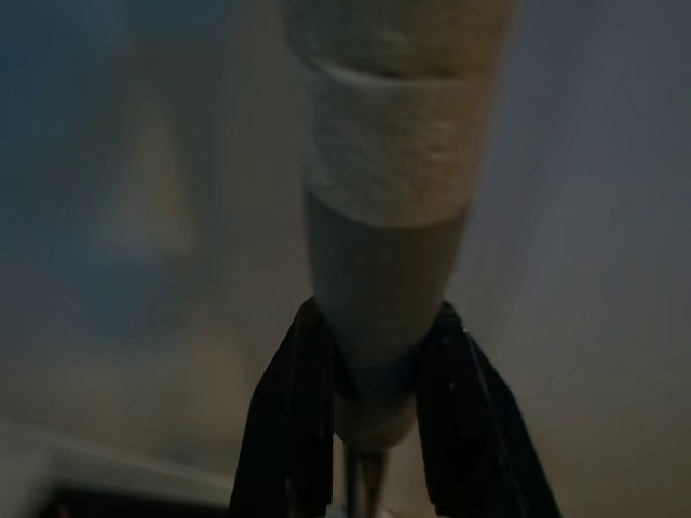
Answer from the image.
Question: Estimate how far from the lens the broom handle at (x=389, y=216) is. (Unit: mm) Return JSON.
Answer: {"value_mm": 62}

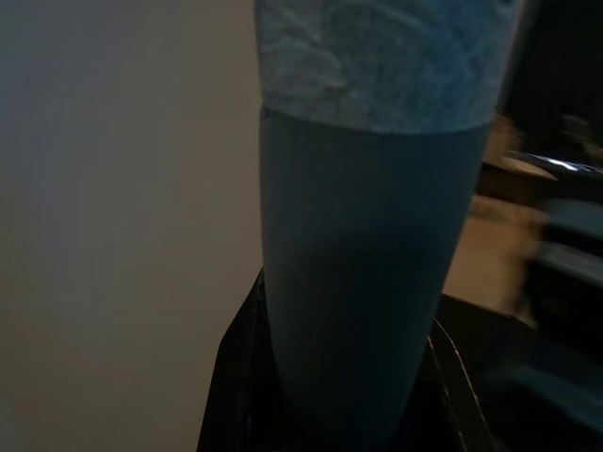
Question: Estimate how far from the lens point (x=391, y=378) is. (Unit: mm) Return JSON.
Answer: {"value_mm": 62}

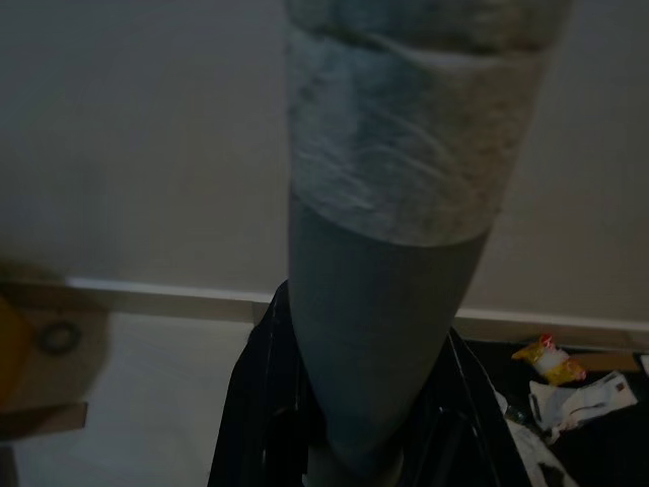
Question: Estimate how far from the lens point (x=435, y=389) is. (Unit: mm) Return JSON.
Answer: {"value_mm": 66}

